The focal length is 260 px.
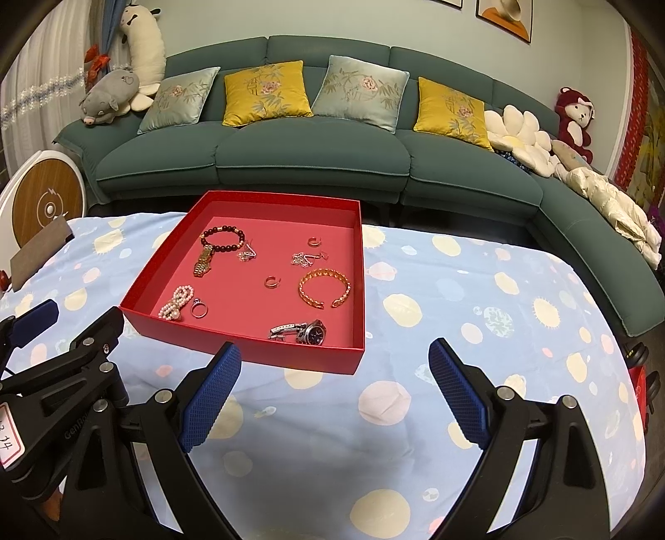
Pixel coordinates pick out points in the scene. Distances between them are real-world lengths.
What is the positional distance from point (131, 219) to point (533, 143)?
1.891 meters

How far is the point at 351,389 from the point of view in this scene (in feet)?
0.693

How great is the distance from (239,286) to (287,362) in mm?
122

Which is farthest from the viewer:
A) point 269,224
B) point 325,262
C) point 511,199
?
point 511,199

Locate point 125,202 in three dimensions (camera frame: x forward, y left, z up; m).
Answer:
(1.057, 1.171, 0.379)

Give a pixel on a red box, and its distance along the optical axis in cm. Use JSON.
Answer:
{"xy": [258, 356], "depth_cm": 20.8}

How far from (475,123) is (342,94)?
2.235 feet

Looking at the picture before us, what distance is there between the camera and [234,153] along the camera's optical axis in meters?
0.794

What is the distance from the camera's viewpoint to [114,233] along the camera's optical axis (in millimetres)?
326

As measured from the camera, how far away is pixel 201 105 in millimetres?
967

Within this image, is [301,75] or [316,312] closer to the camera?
[316,312]

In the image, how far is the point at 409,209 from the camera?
1.036 meters

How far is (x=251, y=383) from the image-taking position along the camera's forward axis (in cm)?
20.5

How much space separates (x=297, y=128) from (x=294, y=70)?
0.489 m

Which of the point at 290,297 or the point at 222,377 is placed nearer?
the point at 222,377

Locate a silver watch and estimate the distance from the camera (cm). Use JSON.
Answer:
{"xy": [304, 331], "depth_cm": 23.4}

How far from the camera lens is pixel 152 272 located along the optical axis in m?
0.242

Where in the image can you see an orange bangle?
[325, 288]

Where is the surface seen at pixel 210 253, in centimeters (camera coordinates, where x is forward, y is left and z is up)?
(30.8, 16.1, 2.2)

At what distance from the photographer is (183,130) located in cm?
89.1
